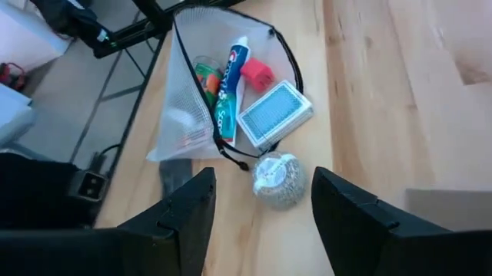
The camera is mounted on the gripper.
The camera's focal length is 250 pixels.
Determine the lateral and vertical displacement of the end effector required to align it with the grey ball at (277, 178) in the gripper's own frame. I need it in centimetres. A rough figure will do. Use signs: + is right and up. 2, -8
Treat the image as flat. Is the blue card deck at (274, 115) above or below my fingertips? Above.
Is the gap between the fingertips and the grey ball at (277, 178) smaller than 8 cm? No.
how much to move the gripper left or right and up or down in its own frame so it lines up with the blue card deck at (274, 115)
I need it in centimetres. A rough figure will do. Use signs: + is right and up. 3, -3
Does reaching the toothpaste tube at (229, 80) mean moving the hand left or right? left
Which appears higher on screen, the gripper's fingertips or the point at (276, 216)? The gripper's fingertips.
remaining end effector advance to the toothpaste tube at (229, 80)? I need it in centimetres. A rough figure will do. 30
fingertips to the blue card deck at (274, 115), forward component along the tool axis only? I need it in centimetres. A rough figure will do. 23
